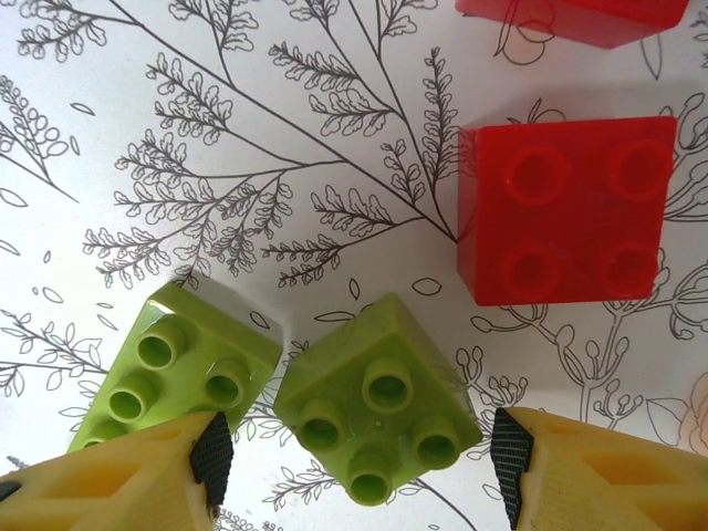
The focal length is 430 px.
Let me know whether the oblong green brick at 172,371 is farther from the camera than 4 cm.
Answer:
Yes
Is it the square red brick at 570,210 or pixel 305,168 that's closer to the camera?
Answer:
The square red brick at 570,210
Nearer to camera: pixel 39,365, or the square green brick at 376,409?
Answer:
The square green brick at 376,409
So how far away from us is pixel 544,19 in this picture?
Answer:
Approximately 7.4 cm
